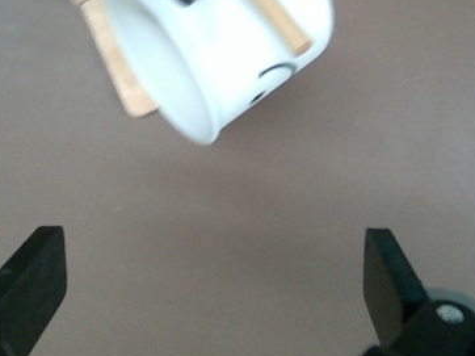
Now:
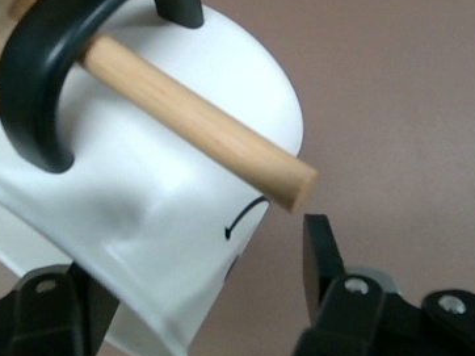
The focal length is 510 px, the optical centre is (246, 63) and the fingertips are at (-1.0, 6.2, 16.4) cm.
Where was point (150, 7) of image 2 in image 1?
out of view
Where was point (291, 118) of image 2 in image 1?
[323, 23]
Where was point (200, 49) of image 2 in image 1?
out of view
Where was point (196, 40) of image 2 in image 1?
out of view
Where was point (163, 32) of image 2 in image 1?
out of view
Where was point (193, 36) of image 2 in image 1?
out of view
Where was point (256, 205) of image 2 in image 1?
[282, 67]
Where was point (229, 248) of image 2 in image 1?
[258, 83]
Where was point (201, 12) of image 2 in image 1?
out of view
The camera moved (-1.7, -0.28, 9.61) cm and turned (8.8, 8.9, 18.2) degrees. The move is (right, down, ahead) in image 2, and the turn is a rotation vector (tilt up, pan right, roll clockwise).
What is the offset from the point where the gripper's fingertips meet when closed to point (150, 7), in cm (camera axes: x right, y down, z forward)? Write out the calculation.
Same point in image 1: out of view, so can't triangulate
Estimated depth ≈ 15.4 cm
Right of the camera = (x - centre x) * depth / focal length = (150 - 246) * 15.4 / 510 = -2.9 cm
Down from the camera = (y - centre y) * depth / focal length = (7 - 63) * 15.4 / 510 = -1.7 cm
From the fingertips = (right, down, depth) - fingertips = (-2.9, -1.7, 15.4) - (-1.0, 6.2, 16.4) = (-1.9, -7.9, -1.0) cm
Would the fingertips close on that exact spot? no
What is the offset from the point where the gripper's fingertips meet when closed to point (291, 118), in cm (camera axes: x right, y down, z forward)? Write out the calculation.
Same point in image 1: (323, 23)
Lens distortion: small
With the camera's turn undone = (323, 23) rotated by (-8.8, -8.9, -18.2) degrees = (240, 91)
Shift in x = 240 - 291 = -51 px
Pixels from centre = 240 - 246 = -6 px
Depth = (focal length * move right - pixels from centre * move ahead) / shift = (510 * (-1.7) - (-6) * 9.61) / (-51) = (-867 - (-57.66)) / (-51) = -809.34 / (-51) = 15.9 cm
Right of the camera = (x - centre x) * depth / focal length = (291 - 246) * 15.9 / 510 = 1.4 cm
Down from the camera = (y - centre y) * depth / focal length = (118 - 63) * 15.9 / 510 = 1.7 cm
From the fingertips = (right, down, depth) - fingertips = (1.4, 1.7, 15.9) - (-1.0, 6.2, 16.4) = (2.4, -4.5, -0.5) cm
Would the fingertips close on that exact spot? no
